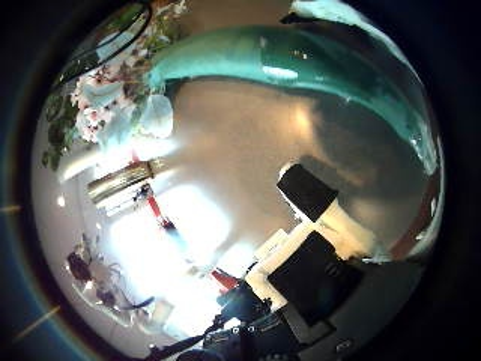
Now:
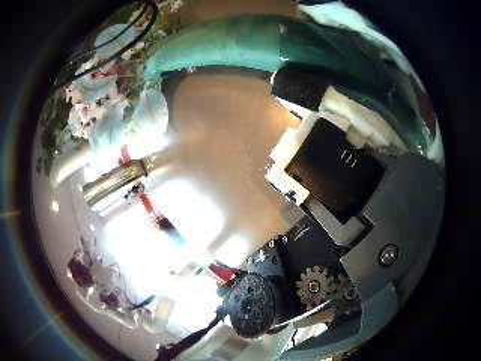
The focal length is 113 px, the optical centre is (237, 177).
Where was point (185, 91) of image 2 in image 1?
[191, 95]
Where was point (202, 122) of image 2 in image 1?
[206, 127]
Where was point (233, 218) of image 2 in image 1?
[238, 227]
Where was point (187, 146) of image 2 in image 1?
[192, 151]
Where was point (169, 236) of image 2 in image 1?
[173, 240]
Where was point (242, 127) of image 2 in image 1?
[247, 131]
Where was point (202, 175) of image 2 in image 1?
[206, 181]
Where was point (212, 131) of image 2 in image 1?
[216, 136]
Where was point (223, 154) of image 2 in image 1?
[227, 160]
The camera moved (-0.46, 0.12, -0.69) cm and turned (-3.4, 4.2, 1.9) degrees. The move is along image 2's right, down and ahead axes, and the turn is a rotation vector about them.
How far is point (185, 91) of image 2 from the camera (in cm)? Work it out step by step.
Same point in image 1: (191, 95)
Lens distortion: too large to triangulate
Depth ≈ 11.2 cm
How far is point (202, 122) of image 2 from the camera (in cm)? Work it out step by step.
Same point in image 1: (206, 127)
Lens distortion: too large to triangulate
Depth ≈ 12.1 cm
